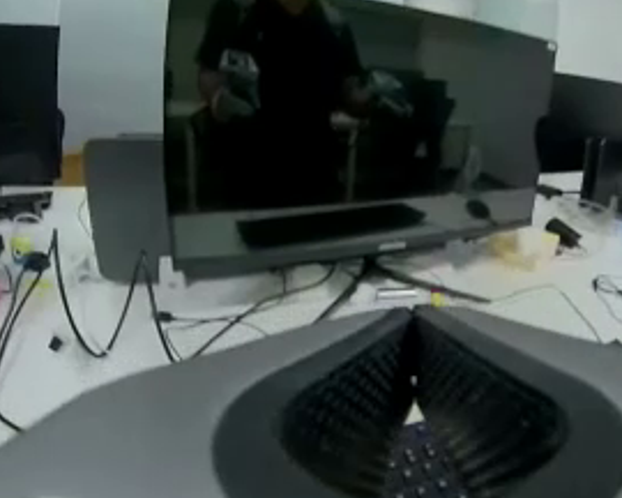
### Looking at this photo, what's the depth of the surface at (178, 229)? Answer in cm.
44.1cm

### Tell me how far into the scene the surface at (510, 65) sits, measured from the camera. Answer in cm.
43.2cm

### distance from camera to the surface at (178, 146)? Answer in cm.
39.4cm

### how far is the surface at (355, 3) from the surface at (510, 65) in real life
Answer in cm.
28.0cm

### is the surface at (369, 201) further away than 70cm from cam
No

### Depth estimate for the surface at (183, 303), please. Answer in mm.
577mm

